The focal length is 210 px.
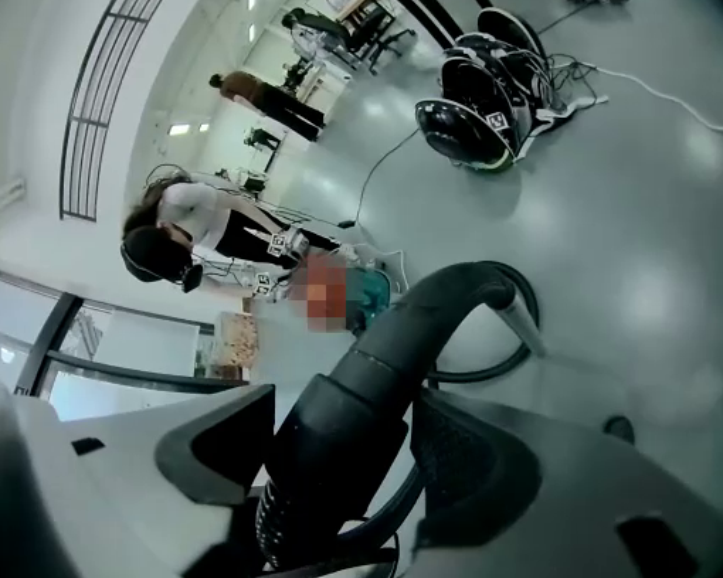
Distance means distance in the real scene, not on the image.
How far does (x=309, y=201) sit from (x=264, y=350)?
1804 millimetres

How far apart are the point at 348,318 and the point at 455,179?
2.704 feet

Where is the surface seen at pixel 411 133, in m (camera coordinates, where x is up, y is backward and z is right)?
(1.010, -1.221, 0.344)

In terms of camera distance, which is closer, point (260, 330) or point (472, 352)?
point (472, 352)

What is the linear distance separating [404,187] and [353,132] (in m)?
1.217

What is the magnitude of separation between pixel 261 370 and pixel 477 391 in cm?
232.4

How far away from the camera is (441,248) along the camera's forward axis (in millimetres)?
936

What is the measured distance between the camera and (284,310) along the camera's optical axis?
2.129 m

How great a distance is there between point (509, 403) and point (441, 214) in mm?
822

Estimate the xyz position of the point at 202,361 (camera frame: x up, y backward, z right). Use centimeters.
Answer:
(-98.2, -233.9, -209.5)

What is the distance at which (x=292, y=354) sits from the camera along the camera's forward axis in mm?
1775

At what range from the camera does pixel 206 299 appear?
278.6 centimetres

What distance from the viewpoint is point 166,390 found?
5.830 ft

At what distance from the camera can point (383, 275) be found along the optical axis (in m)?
1.018

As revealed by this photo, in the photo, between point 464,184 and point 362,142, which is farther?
point 362,142

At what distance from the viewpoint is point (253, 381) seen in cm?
244.2

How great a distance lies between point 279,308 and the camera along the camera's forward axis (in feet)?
7.338

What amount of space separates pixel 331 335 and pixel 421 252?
80.4 cm

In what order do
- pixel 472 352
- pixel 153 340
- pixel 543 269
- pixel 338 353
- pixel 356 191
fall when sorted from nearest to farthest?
pixel 543 269
pixel 472 352
pixel 338 353
pixel 356 191
pixel 153 340

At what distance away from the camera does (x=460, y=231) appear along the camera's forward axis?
0.881 metres

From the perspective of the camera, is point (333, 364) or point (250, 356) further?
point (250, 356)

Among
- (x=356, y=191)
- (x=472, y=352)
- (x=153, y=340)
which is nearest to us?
(x=472, y=352)

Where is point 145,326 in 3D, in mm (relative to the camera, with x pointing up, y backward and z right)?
(-517, -2064, -2879)
